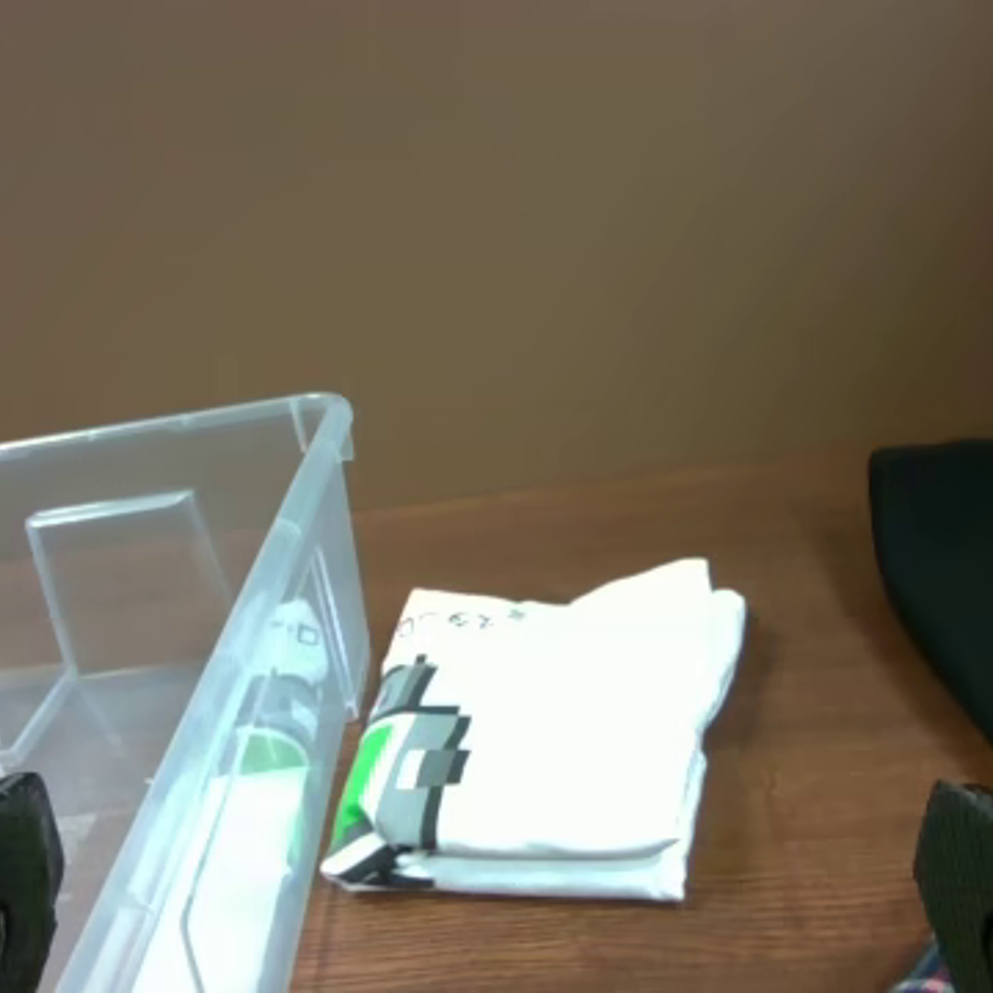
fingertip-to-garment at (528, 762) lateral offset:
Right by 0.006 metres.
